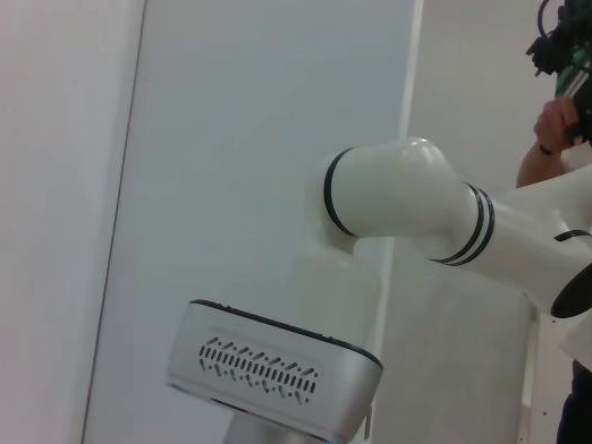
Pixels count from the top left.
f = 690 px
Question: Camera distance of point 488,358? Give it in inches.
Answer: 72.4 in

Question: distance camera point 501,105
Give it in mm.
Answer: 2068 mm

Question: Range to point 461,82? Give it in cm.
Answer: 209.7 cm

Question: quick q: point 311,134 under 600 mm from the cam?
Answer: No

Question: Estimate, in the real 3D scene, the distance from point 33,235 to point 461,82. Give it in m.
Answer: 1.594 m

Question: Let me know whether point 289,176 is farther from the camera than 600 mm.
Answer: Yes

